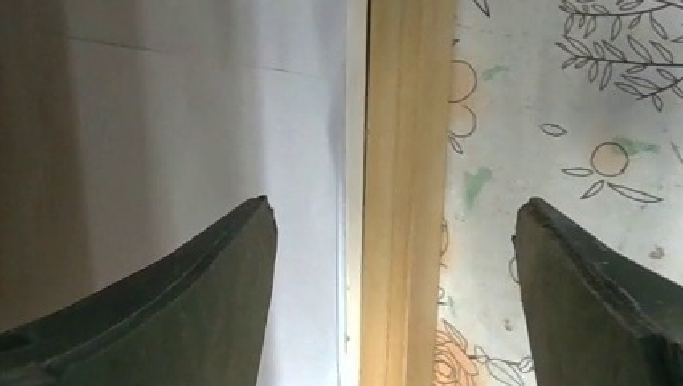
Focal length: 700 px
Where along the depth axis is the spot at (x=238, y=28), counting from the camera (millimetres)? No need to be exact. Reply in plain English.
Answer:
In camera coordinates, the spot at (x=238, y=28) has a depth of 214 mm.
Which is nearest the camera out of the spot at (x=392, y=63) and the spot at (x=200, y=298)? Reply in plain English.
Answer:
When the spot at (x=392, y=63) and the spot at (x=200, y=298) are compared by distance to the camera, the closer is the spot at (x=200, y=298).
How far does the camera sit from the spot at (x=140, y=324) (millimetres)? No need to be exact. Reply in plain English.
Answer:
The estimated depth of the spot at (x=140, y=324) from the camera is 85 mm.
